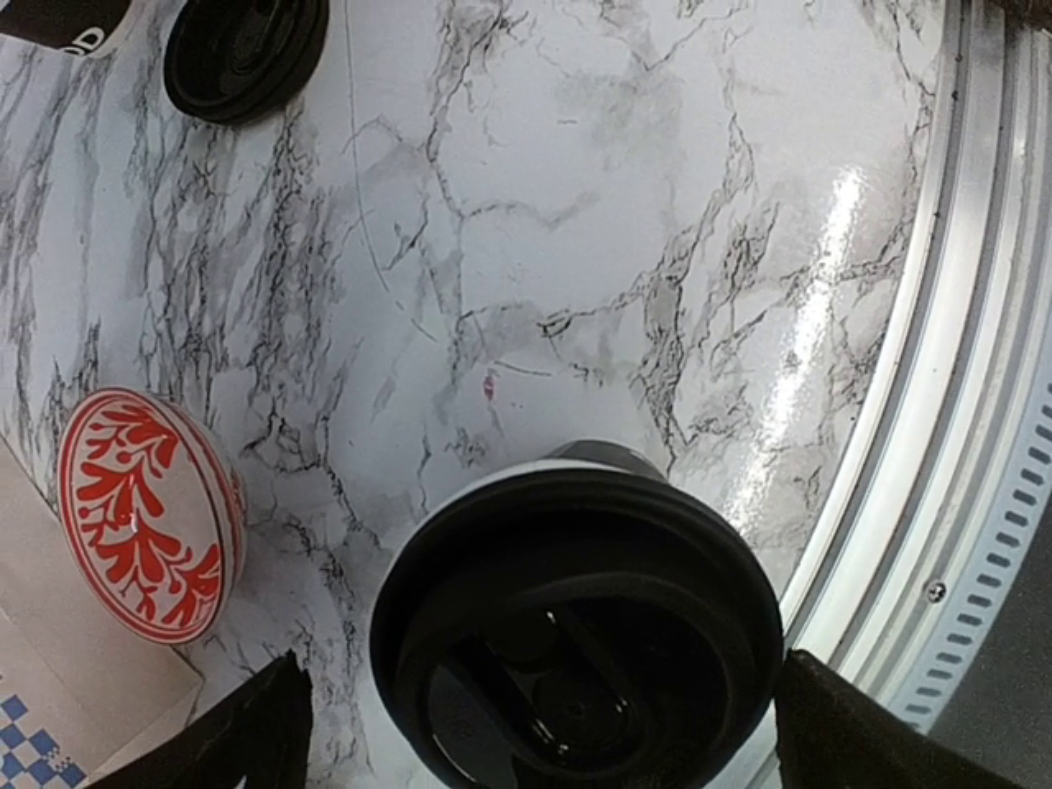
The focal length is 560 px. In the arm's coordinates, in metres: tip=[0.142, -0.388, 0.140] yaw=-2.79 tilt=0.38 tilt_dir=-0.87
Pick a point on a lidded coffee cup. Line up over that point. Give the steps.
Lidded coffee cup: at (577, 641)
Going straight down, the gripper lands at: (544, 685)
Error right in the image ≈ 0.006 m
Error up in the image ≈ 0.012 m
Image right, in the arm's axes = (cos(yaw), sin(yaw)) = (cos(-2.79), sin(-2.79)) = (-0.939, -0.344)
Image up, in the arm's axes = (-sin(yaw), cos(yaw)) = (0.344, -0.939)
Move = error right × image right + error up × image up = 0.006 × (-0.939, -0.344) + 0.012 × (0.344, -0.939) = (-0.002, -0.013) m
Target = tip + move = (0.142, -0.388) + (-0.002, -0.013) = (0.140, -0.401) m
Distance to move = √((-0.002)² + (-0.013)²) = 0.013 m
Already lined up (within 0.02 m)? 0.013 < 0.02, so yes
